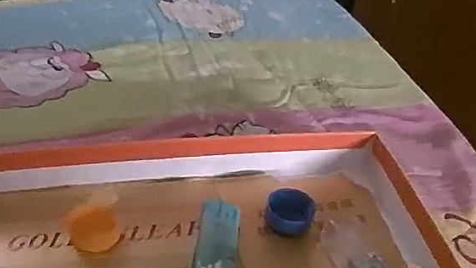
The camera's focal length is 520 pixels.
Query: Suppose a robot labels objects in order along a horizontal pass, and the light blue tube at (215, 259) gets a later label than the blue cap at (288, 213). Did it start at the right or left?
Result: right
Query: Seen from the camera, which direction should I sweep my arm to get from the light blue tube at (215, 259) over to the blue cap at (288, 213): left or right?
Result: right
Query: Viewing this photo on a small screen that starts at the top and scrolls down, which of the blue cap at (288, 213) or the light blue tube at (215, 259) comes into view last?
Result: the light blue tube
Query: In a coordinate system for this image where y increases upward, would the blue cap at (288, 213) get a higher y value than the light blue tube at (215, 259)?
Result: yes
